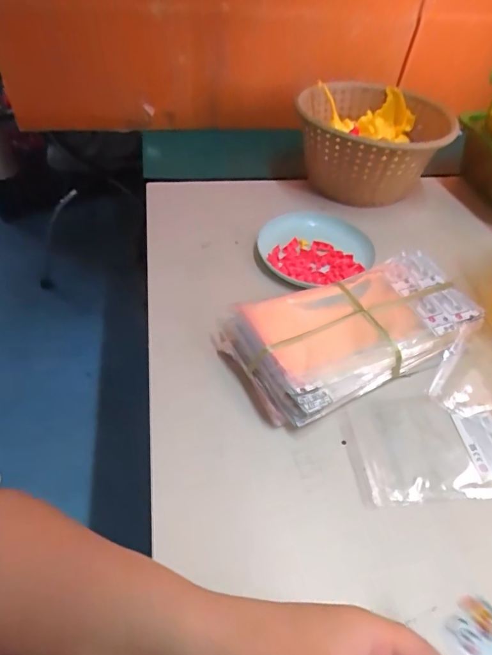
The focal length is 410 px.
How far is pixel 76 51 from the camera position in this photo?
0.503 m

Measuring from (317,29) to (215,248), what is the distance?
21.62 inches

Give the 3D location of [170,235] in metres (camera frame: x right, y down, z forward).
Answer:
(-0.096, -0.117, 0.526)

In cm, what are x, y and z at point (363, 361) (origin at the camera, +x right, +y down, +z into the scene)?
(11.0, 3.1, 38.6)

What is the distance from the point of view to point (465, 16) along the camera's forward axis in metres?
0.685

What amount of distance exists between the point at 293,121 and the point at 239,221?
1.820ft

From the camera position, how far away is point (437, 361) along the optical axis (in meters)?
0.420

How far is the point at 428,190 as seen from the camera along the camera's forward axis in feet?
2.061

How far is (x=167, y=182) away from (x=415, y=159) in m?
0.355

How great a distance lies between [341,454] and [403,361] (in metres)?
0.118

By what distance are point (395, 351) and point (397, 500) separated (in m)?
0.136

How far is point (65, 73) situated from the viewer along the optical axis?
1.964ft

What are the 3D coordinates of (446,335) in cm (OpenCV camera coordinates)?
(19.9, 0.8, 41.1)

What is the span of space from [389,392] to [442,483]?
91 mm

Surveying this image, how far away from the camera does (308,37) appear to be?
0.784 m

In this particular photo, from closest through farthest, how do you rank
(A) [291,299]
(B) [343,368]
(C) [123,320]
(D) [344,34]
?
(B) [343,368] < (A) [291,299] < (D) [344,34] < (C) [123,320]

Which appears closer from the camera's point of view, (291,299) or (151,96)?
(291,299)

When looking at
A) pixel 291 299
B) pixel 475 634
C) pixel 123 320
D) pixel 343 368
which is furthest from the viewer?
pixel 123 320

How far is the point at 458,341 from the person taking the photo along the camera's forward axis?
42.2 cm

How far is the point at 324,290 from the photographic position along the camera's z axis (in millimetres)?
443

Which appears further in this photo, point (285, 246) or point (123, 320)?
point (123, 320)

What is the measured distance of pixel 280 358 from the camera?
0.373m
